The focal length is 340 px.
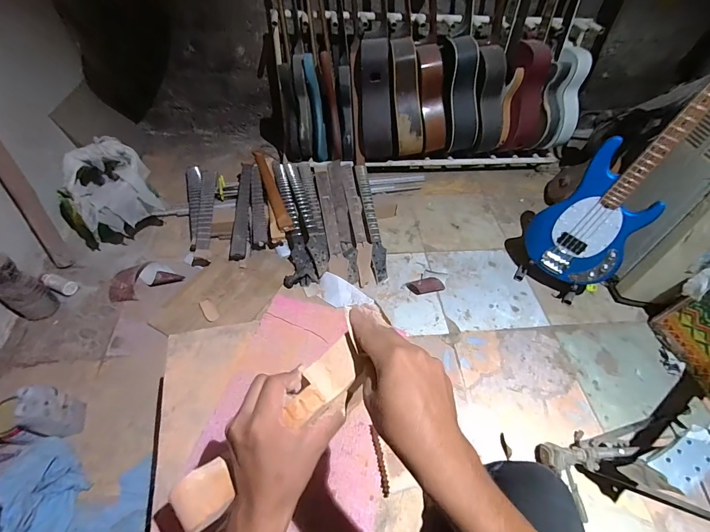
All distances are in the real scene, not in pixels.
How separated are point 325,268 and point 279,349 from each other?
611 mm

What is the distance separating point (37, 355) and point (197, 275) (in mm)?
532

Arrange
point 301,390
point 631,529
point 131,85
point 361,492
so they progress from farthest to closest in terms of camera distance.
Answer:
point 131,85, point 631,529, point 361,492, point 301,390

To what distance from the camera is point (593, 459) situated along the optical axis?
0.935 meters

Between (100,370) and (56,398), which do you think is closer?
(56,398)

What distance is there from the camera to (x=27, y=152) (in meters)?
1.223

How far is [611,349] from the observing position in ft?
3.975

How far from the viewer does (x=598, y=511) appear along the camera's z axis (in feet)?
3.022

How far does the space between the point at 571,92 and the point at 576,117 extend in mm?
116

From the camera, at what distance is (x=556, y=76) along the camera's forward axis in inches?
61.78

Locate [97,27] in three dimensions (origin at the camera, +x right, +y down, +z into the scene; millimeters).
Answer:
(-1076, -997, 1413)

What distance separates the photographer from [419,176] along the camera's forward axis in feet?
5.943

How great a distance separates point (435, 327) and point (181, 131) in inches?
66.65

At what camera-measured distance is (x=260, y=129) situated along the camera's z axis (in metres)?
1.917

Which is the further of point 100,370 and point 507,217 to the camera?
point 507,217

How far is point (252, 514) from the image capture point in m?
0.293

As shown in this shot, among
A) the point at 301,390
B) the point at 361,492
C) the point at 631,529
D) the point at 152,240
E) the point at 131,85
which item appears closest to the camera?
the point at 301,390

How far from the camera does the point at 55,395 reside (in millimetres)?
921

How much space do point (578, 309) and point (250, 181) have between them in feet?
4.853

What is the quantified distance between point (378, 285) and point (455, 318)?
1.057 feet

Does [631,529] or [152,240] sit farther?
[152,240]

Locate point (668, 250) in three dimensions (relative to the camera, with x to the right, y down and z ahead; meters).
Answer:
(1.052, -0.052, 1.134)

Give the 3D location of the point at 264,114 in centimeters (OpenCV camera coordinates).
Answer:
(-49.6, -83.4, 186.0)
